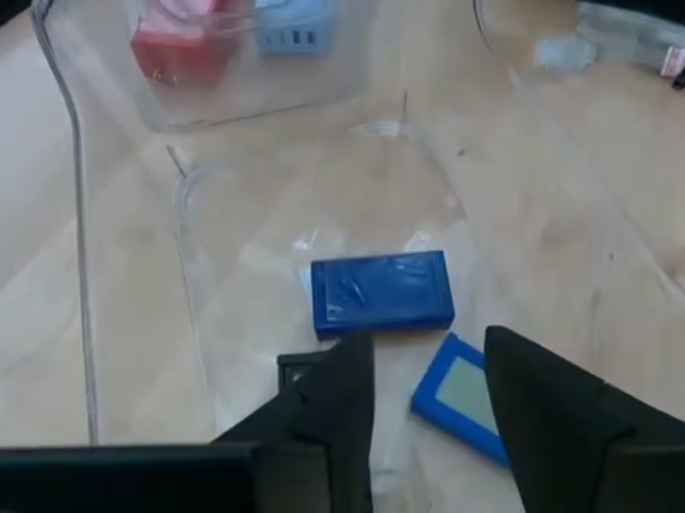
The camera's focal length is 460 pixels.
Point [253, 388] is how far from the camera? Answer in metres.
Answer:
0.207 metres
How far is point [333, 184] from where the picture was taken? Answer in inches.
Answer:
10.3 inches
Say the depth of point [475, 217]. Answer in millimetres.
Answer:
246 millimetres
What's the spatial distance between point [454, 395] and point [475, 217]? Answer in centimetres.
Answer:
10.3 centimetres
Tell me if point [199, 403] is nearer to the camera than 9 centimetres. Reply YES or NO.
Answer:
NO
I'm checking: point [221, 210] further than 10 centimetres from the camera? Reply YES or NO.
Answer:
YES
